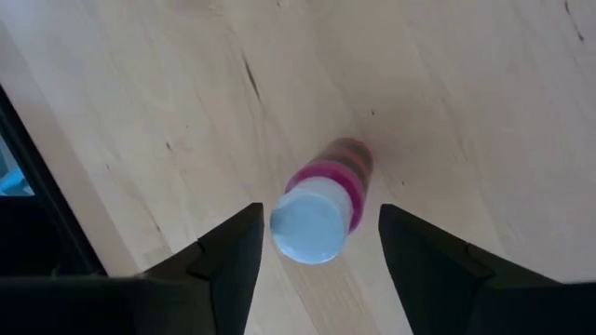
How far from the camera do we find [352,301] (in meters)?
0.216

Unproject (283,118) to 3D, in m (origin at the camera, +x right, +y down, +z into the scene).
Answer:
(-0.009, -0.031, 0.200)

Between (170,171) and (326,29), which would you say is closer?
(326,29)

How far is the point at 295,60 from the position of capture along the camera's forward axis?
189 millimetres

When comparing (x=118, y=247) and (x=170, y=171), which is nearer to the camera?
(x=170, y=171)

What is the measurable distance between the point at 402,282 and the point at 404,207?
0.109 meters

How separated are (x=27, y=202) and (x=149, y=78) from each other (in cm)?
20.3

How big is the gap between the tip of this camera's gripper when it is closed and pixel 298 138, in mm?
99

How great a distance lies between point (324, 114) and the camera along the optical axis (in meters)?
0.191

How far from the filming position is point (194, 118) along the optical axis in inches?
8.71

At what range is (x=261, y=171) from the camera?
0.704 ft

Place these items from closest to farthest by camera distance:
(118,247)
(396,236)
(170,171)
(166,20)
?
(396,236) < (166,20) < (170,171) < (118,247)

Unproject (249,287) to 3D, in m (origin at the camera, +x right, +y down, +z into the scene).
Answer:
(-0.013, 0.034, 0.086)

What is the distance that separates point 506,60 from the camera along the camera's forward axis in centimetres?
15.6

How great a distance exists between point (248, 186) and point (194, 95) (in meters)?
0.076

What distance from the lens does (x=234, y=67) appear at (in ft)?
0.665

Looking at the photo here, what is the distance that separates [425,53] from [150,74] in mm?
189

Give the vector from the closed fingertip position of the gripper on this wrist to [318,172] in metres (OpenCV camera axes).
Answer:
(-0.002, -0.016, 0.009)

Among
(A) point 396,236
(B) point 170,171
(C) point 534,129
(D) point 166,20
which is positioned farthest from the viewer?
(B) point 170,171

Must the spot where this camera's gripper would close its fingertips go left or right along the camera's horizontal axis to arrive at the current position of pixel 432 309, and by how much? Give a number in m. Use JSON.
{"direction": "right", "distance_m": 0.023}

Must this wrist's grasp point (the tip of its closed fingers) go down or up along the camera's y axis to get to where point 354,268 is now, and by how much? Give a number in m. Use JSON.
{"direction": "down", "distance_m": 0.053}

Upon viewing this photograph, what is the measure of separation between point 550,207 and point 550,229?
0.013 metres

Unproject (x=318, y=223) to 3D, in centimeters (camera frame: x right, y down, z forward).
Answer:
(0.7, 1.9, 10.1)

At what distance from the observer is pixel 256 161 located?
0.214 m

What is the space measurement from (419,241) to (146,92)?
0.732 ft

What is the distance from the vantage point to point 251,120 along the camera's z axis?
0.681 ft

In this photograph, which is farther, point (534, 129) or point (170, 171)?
point (170, 171)
